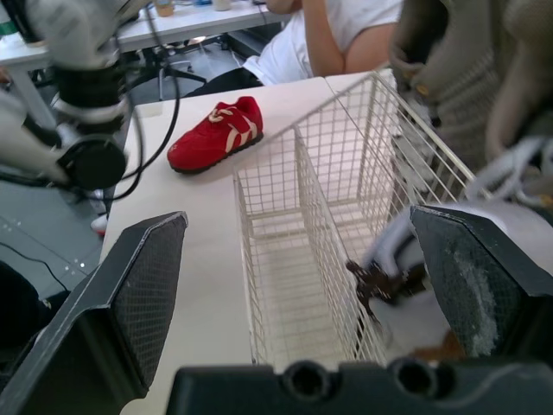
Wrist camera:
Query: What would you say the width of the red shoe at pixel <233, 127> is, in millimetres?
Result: around 69 millimetres
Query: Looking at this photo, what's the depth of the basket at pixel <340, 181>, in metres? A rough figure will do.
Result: around 0.46 metres
